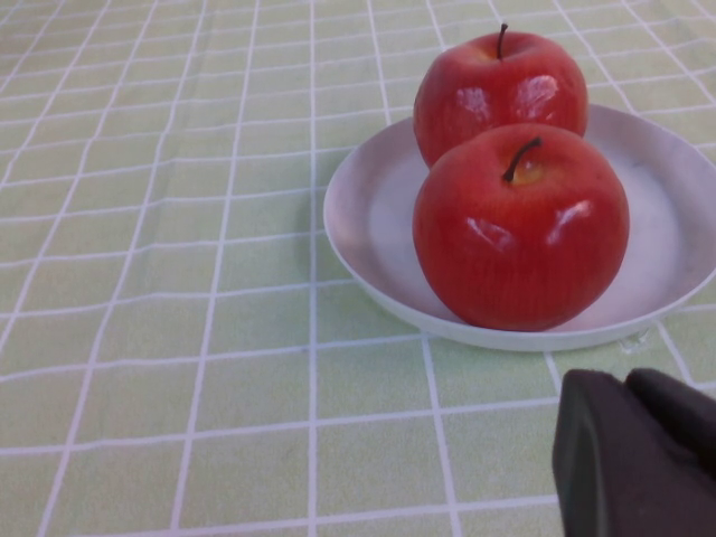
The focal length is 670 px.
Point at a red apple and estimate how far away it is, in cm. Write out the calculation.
Location: (520, 217)
Edge pixels: (426, 278), (616, 179)
Size in pixels = √((616 - 426)² + (278 - 179)²) = 214 px
Actual size ≈ 7.8 cm
Distance from the camera = focal length × actual size / size in pixels = 670 × 7.8 / 214 = 24.4 cm
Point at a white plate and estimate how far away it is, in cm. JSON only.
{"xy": [667, 178], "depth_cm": 33.4}
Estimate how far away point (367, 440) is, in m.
0.249
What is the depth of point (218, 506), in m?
0.237
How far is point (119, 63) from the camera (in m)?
0.527
